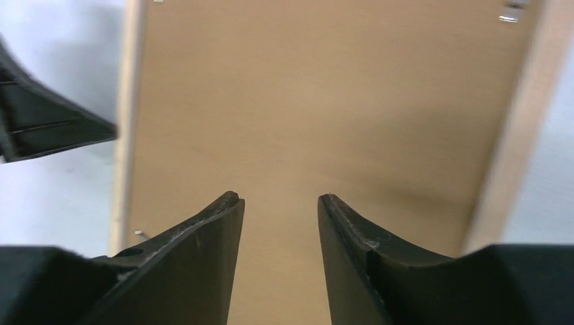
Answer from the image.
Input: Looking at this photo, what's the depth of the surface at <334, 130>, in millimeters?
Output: 229 mm.
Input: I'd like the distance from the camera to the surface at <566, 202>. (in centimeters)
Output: 18.0 cm.
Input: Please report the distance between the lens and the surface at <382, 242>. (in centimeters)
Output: 8.4 cm.
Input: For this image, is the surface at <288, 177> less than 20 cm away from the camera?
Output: No.
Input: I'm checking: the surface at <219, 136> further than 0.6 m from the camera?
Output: No.
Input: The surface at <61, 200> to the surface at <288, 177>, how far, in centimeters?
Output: 32.1 cm.
